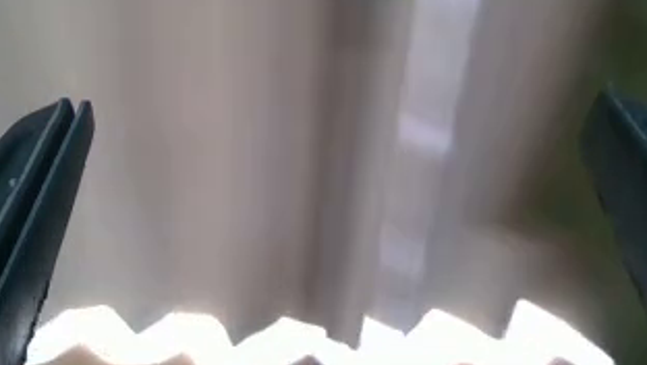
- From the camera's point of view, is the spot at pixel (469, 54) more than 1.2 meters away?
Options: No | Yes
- No
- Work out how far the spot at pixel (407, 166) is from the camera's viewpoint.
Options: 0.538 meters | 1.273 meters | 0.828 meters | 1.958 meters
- 0.828 meters
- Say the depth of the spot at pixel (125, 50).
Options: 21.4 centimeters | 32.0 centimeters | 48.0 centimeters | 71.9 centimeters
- 71.9 centimeters
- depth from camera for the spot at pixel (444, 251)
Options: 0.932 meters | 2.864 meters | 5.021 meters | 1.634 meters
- 0.932 meters
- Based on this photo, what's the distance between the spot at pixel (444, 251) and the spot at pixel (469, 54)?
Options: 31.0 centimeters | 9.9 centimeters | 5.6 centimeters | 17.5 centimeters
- 31.0 centimeters
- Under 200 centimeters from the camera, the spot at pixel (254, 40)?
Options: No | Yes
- Yes
